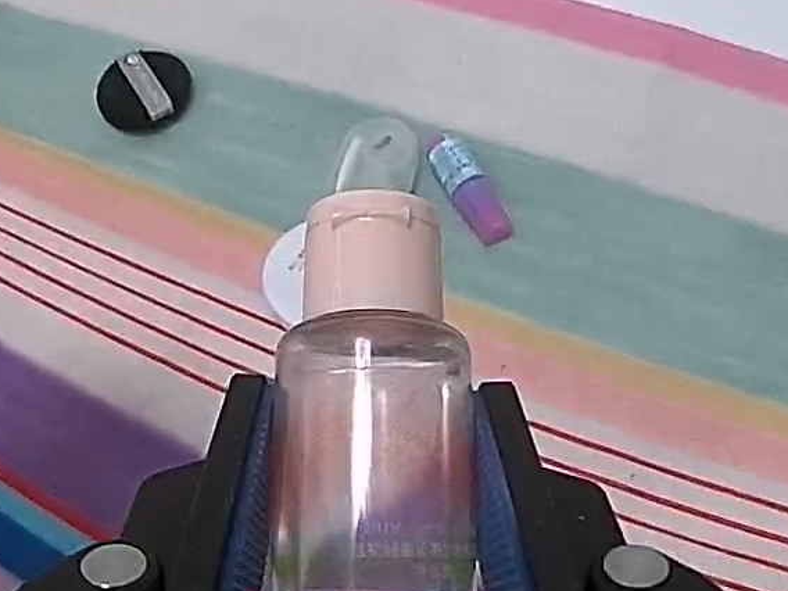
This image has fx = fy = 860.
### Is the pink cap located at x=368, y=246 more than 4.3 cm in width? Yes or no?
No

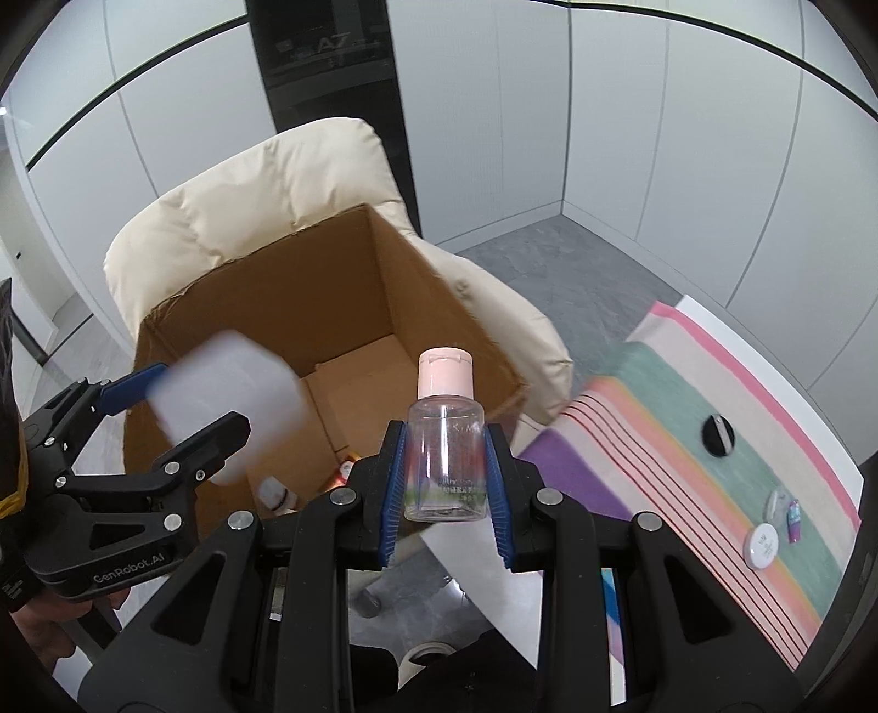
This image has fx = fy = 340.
### Is the translucent white plastic container located at x=446, y=424 more than 6 cm in width? Yes or no?
No

